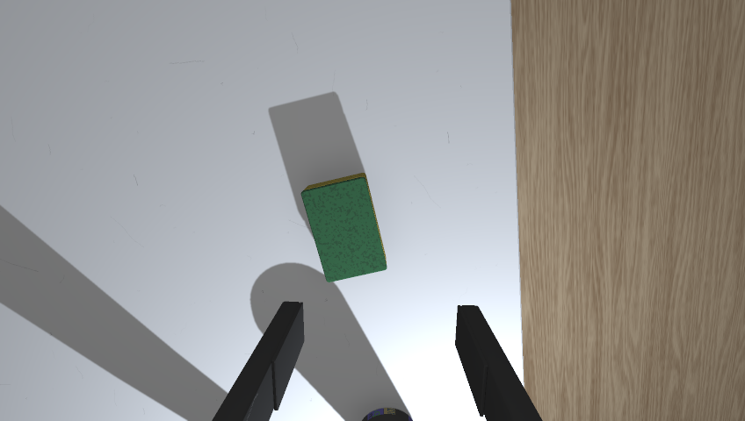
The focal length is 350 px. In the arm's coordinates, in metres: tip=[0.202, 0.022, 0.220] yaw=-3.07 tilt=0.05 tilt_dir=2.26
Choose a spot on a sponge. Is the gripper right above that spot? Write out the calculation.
Sponge: at (344, 227)
Where the gripper would land: (374, 197)
Offset right in the image ≈ -0.031 m
Offset up in the image ≈ -0.025 m
Image right, in the arm's axes = (cos(yaw), sin(yaw)) = (cos(-3.07), sin(-3.07)) = (-0.997, -0.072)
Image up, in the arm's axes = (-sin(yaw), cos(yaw)) = (0.072, -0.997)
Move = offset right * image right + offset up * image up = -0.031 * (-0.997, -0.072) + (-0.025) * (0.072, -0.997) = (0.029, 0.027) m
Target = tip + move = (0.202, 0.022) + (0.029, 0.027) = (0.231, 0.049) m
Distance to move = sqrt(0.029^2 + 0.027^2) = 0.040 m
Lined up (within 0.02 m)? 0.040 >= 0.02, so no
